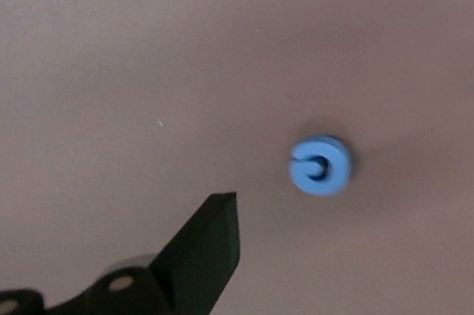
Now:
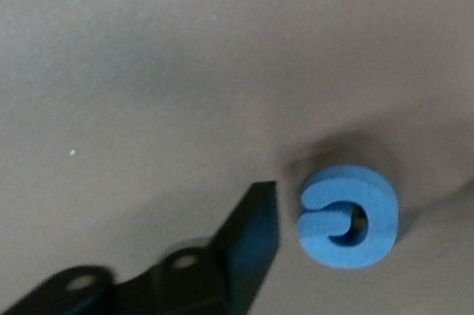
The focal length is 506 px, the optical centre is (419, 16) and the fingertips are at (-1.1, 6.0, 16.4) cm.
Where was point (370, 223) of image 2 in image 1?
[334, 169]
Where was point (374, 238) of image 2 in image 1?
[336, 178]
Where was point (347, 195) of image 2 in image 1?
[321, 153]
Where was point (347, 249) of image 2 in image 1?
[320, 183]
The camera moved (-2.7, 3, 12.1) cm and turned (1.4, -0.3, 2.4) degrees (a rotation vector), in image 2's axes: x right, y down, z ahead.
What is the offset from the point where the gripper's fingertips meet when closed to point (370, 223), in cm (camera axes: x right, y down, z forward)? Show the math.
In image 1: (334, 169)
Lens distortion: small
With the camera's turn undone = (334, 169) rotated by (-1.4, 0.3, -2.4) degrees = (343, 186)
Shift in y = 186 - 223 = -37 px
Pixels from centre = 186 - 16 = 170 px
Depth = (focal length * move down - pixels from centre * move ahead) / shift = (506 * 3 - 170 * 12.1) / (-37) = (1518 - 2057) / (-37) = -539 / (-37) = 14.6 cm
Right of the camera = (x - centre x) * depth / focal length = (370 - 419) * 14.6 / 506 = -1.4 cm
Down from the camera = (y - centre y) * depth / focal length = (223 - 16) * 14.6 / 506 = 6.0 cm
Offset = (right, down, depth) - fingertips = (-1.4, 6.0, 14.6) - (-1.1, 6.0, 16.4) = (-0.3, 0.0, -1.8) cm
Between the fingers? yes
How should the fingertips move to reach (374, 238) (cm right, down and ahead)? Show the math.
In image 1: (336, 178)
Lens distortion: small
With the camera's turn undone = (336, 178) rotated by (-1.4, 0.3, -2.4) degrees = (345, 195)
Shift in y = 195 - 238 = -43 px
Pixels from centre = 195 - 16 = 179 px
Depth = (focal length * move down - pixels from centre * move ahead) / shift = (506 * 3 - 179 * 12.1) / (-43) = (1518 - 2165.9) / (-43) = -647.9 / (-43) = 15.1 cm
Right of the camera = (x - centre x) * depth / focal length = (374 - 419) * 15.1 / 506 = -1.3 cm
Down from the camera = (y - centre y) * depth / focal length = (238 - 16) * 15.1 / 506 = 6.6 cm
Offset = (right, down, depth) - fingertips = (-1.3, 6.6, 15.1) - (-1.1, 6.0, 16.4) = (-0.2, 0.6, -1.3) cm
Between the fingers? yes
